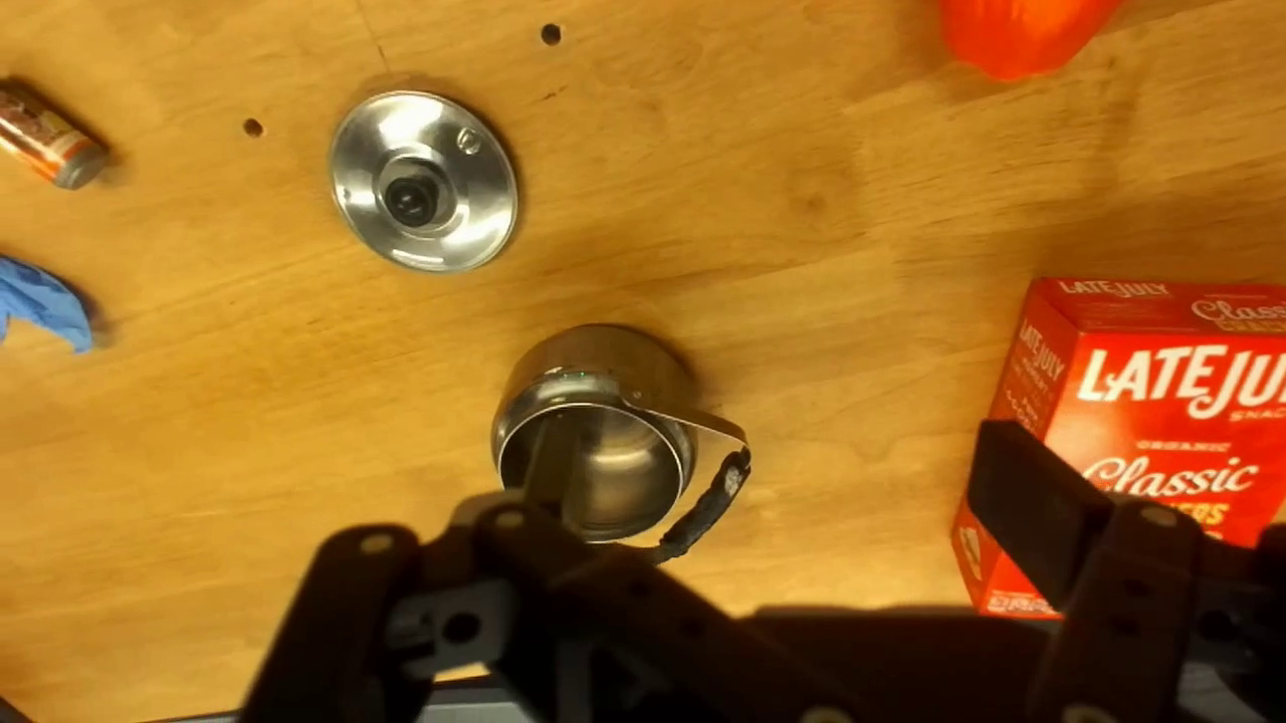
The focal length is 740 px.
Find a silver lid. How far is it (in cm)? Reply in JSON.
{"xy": [422, 172], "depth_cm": 35.8}
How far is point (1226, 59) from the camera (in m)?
0.330
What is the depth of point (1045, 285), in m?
0.385
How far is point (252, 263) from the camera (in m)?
0.410
